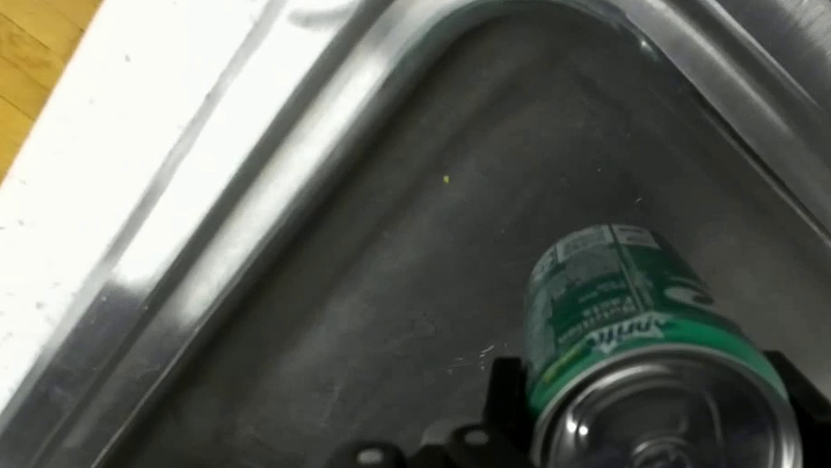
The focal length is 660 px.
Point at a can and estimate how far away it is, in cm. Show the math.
Location: (660, 409)
Endpoints: (526, 391), (778, 375)
Span in the image = √((778 - 526)² + (391 - 375)²) = 253 px
Real span ≈ 5.2 cm
Distance = focal length × real span / span in the image = 660 × 5.2 / 253 = 13.6 cm
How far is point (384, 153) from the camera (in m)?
0.345
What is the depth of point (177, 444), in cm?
40.2
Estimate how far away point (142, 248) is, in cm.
24.3
